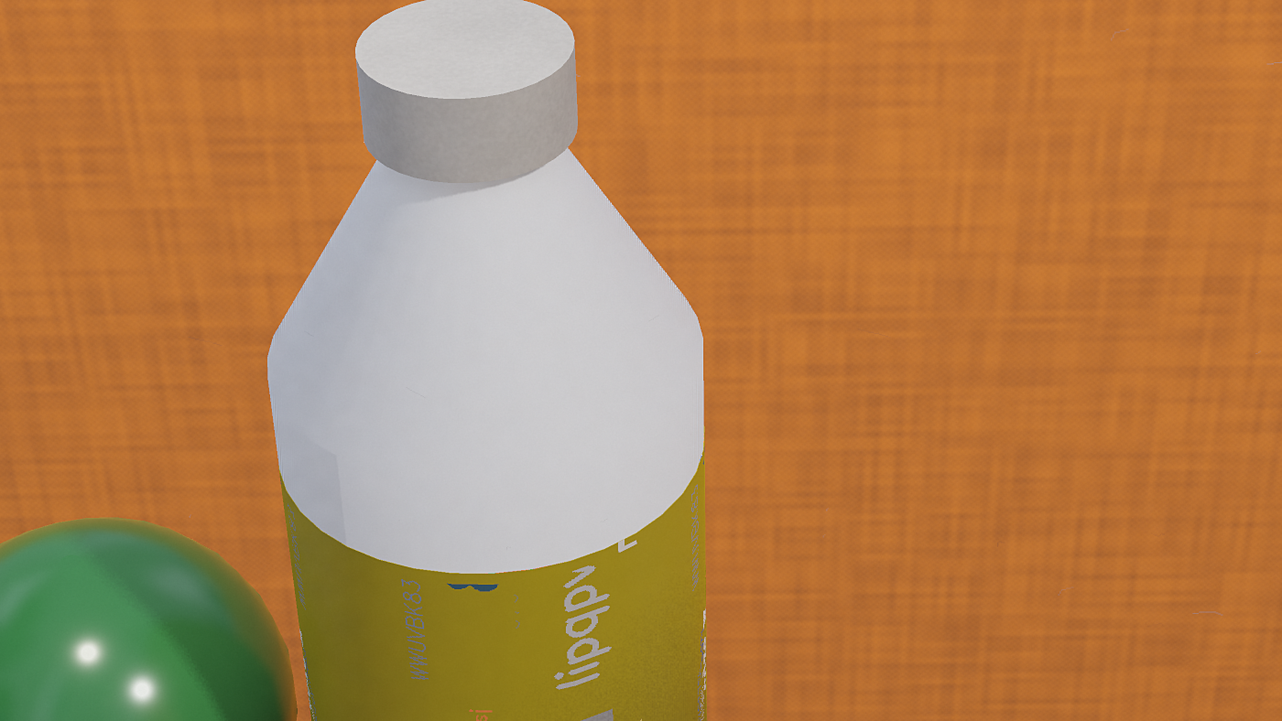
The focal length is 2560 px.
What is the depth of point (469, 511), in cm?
35.6
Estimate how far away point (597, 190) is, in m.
0.37
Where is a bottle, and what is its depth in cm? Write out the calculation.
Position in the image: (490, 406)
Edges: (267, 363), (702, 359)
Apparent span = √((702 − 267)² + (363 − 359)²) = 435 px
Actual span ≈ 6.3 cm
Distance = focal length × actual span / apparent span = 2560 × 6.3 / 435 = 37.1 cm
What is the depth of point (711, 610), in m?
0.82
